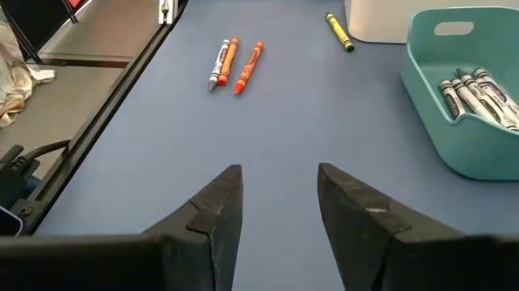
**How far forward, along the gripper's axis, is the yellow crayon from the tips of the jaws? A rough figure will do.**
274mm.

**Measure how far the teal tray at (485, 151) is from the gripper's fingertips. A rough figure will do.**
150mm.

**Quick one: lateral offset from the jaws to the yellow crayon? A rough figure will do.**
92mm right.

